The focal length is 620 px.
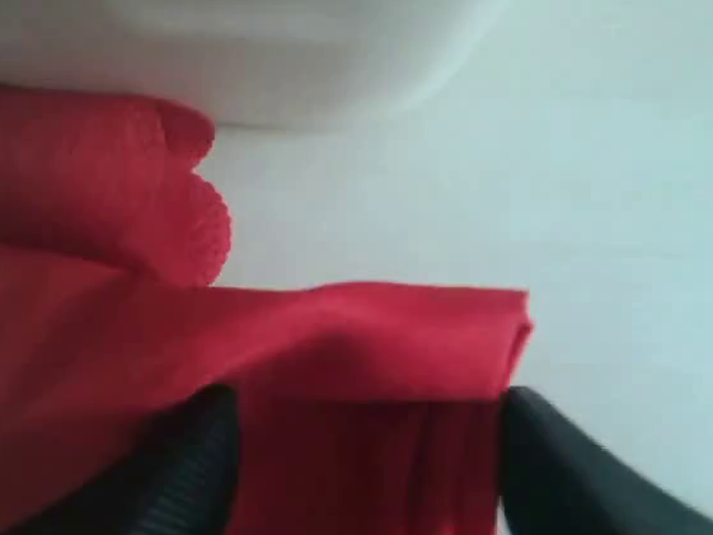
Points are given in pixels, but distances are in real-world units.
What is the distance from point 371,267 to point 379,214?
16mm

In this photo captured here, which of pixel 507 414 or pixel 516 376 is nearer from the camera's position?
pixel 507 414

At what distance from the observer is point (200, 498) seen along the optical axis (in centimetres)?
10.3

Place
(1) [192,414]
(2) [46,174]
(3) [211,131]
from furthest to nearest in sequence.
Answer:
(3) [211,131]
(2) [46,174]
(1) [192,414]

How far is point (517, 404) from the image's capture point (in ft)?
0.37

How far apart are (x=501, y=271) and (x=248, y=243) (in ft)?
0.24

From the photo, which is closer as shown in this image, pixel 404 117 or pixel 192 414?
pixel 192 414

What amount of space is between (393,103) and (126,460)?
0.401ft

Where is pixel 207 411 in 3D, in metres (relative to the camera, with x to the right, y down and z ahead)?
(-0.025, 0.024, 0.105)

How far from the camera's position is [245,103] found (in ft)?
0.54

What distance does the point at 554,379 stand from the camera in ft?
0.60

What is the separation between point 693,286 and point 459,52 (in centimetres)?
9.9

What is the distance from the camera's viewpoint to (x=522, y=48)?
19.2 cm

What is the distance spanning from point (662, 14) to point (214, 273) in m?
0.16

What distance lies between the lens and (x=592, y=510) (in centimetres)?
8.3

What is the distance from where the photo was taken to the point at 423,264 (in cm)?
18.4

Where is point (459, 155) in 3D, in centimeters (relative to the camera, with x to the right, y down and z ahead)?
(3.1, -3.4, 18.8)

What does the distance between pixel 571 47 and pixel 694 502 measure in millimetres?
140

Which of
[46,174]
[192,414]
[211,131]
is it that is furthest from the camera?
[211,131]

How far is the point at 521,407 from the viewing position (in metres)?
0.11

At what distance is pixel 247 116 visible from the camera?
0.17 m

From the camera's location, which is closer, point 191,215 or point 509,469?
point 509,469

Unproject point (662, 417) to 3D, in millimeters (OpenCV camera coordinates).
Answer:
(90, 44, 184)
